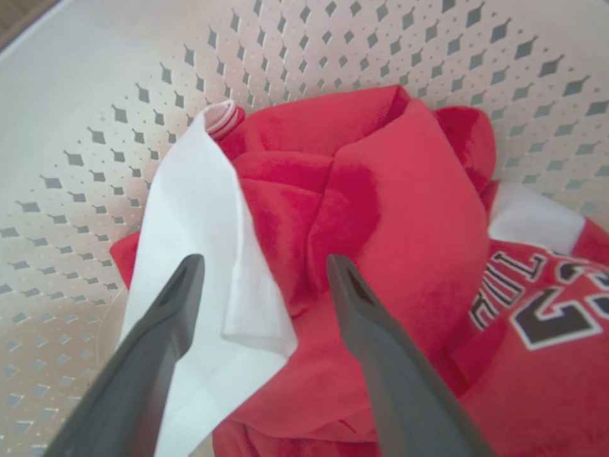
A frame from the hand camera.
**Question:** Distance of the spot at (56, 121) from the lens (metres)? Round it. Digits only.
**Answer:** 0.11

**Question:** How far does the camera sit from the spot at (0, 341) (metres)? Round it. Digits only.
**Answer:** 0.14

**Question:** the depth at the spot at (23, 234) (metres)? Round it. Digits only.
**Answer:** 0.12

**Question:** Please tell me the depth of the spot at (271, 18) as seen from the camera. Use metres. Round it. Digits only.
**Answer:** 0.13

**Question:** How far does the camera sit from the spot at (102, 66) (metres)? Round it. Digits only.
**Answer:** 0.11

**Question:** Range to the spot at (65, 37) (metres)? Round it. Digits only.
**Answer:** 0.09

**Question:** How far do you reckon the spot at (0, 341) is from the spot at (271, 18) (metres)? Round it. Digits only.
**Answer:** 0.21

